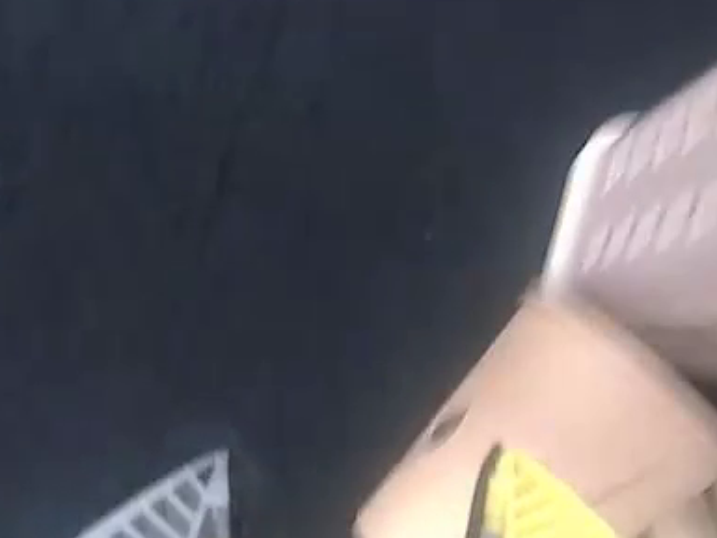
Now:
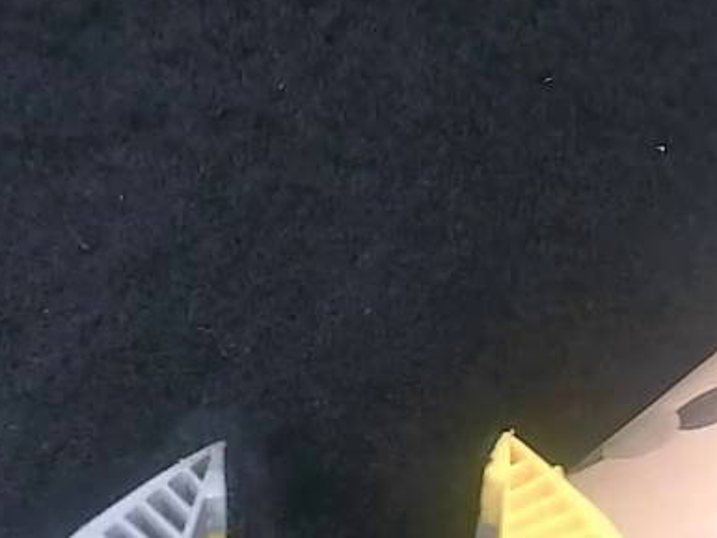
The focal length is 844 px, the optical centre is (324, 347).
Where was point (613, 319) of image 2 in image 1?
[444, 361]
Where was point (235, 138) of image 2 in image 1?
[177, 340]
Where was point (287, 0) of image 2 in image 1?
[180, 243]
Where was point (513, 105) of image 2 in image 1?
[340, 249]
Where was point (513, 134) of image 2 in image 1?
[346, 268]
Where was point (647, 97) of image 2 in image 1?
[432, 204]
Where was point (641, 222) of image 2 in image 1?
[448, 291]
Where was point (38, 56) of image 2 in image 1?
[55, 338]
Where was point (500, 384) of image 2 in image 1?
[379, 427]
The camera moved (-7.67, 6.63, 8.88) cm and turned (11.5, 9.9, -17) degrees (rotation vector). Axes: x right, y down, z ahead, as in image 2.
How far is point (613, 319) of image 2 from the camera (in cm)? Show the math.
Match in image 1: (444, 361)
Lens distortion: small
With the camera's turn undone = (444, 361) rotated by (-11.5, -9.9, 17) degrees = (265, 544)
Disparity in x = 265 − 613 = -348 px
Pixels from centre = 265 − 324 = -59 px
Depth = (focal length × move right − pixels from centre × move ahead) ÷ disparity = (844 × (-7.67) − (-59) × 8.88) ÷ (-348) = (-6473.48 − (-523.92)) ÷ (-348) = -5949.56 ÷ (-348) = 17.1 cm
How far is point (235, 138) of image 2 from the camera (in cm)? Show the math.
Match in image 1: (177, 340)
Lens distortion: small
With the camera's turn undone = (177, 340) rotated by (-11.5, -9.9, 17) degrees = (2, 445)
Disparity in y = 445 − 138 = 307 px
Pixels from centre = 445 − 347 = 98 px
Depth = (focal length × move down − pixels from centre × move ahead) ÷ disparity = (844 × 6.63 − 98 × 8.88) ÷ 307 = (5595.72 − 870.24) ÷ 307 = 4725.48 ÷ 307 = 15.4 cm
